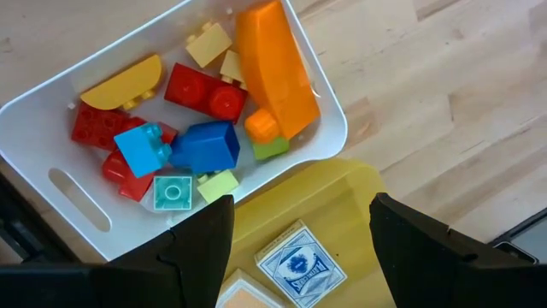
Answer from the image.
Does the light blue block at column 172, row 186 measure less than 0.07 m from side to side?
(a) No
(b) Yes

(b)

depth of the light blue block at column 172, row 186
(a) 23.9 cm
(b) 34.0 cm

(a)

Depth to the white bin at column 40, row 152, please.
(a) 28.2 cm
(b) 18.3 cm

(b)

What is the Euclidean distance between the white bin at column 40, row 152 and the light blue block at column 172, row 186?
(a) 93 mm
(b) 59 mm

(a)

